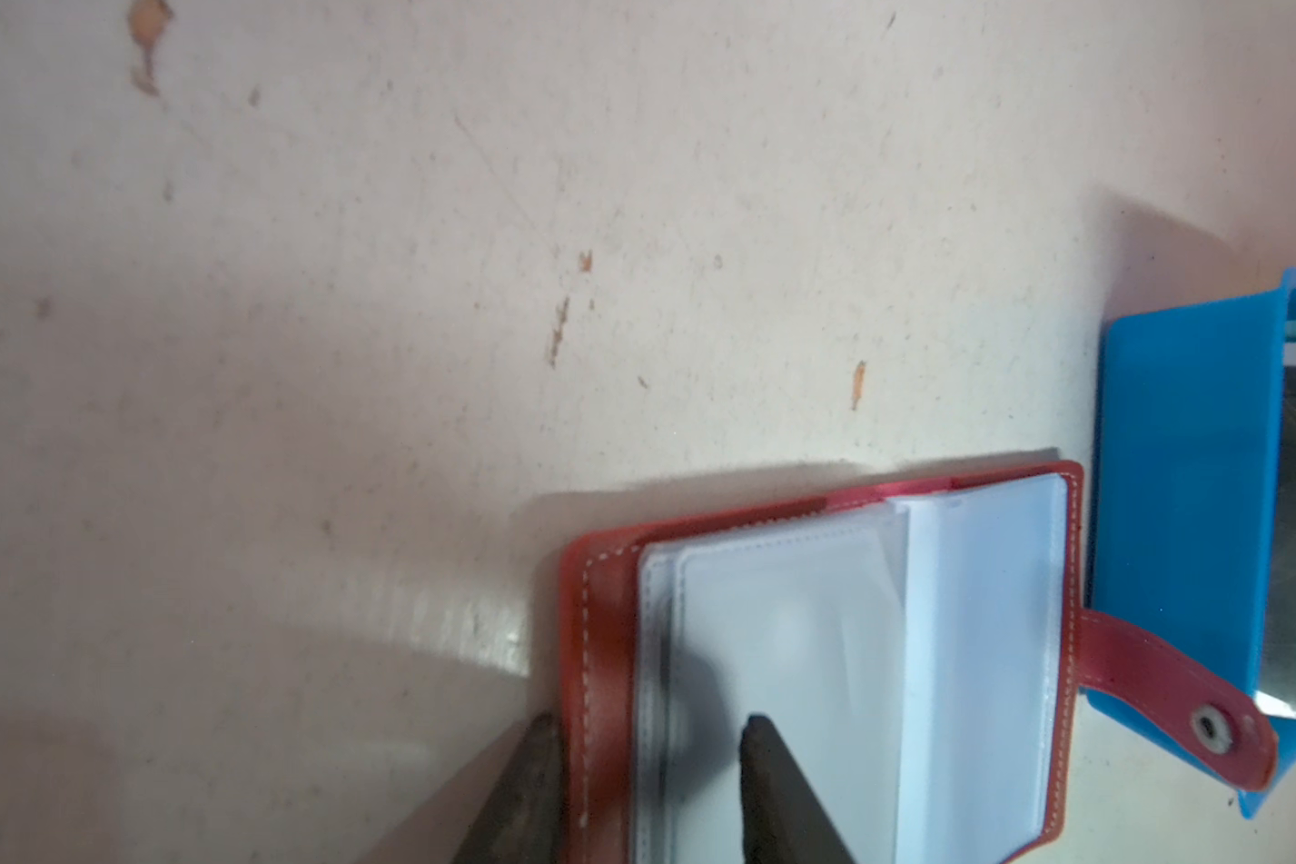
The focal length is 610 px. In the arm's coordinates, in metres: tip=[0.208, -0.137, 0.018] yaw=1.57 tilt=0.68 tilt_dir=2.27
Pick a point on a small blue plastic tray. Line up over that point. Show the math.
Small blue plastic tray: pixel (1189, 362)
Where the gripper would land: (647, 761)
Offset right in the image ≈ 0.169 m
Offset up in the image ≈ 0.058 m
Image right, in the arm's axes = (cos(yaw), sin(yaw)) = (cos(1.57), sin(1.57)) = (0.001, 1.000)
Image up, in the arm's axes = (-sin(yaw), cos(yaw)) = (-1.000, 0.001)
Move = offset right × image right + offset up × image up = 0.169 × (0.001, 1.000) + 0.058 × (-1.000, 0.001) = (-0.058, 0.169) m
Target = tip + move = (0.208, -0.137) + (-0.058, 0.169) = (0.150, 0.032) m
Length of the move = √((-0.058)² + 0.169²) = 0.179 m
Lined up before the move (within 0.02 m)? 0.179 ≥ 0.02, so no
